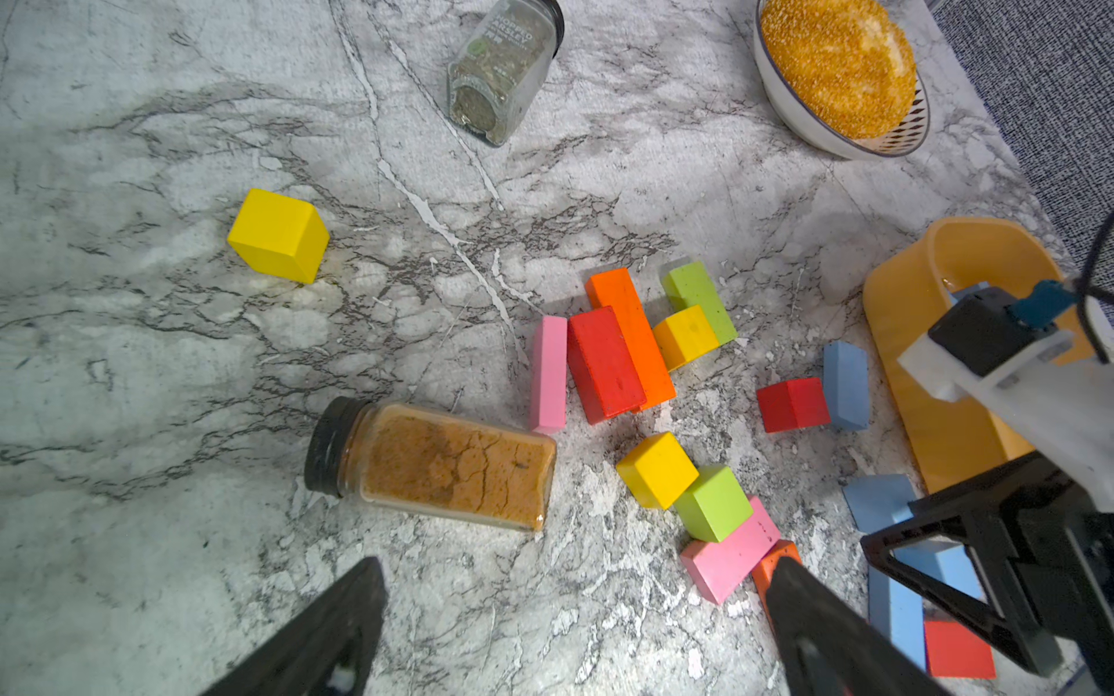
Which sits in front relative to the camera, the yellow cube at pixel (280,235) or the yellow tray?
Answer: yellow cube
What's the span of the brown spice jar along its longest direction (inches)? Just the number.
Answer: 4.0
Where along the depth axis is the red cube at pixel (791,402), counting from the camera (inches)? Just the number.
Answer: 9.9
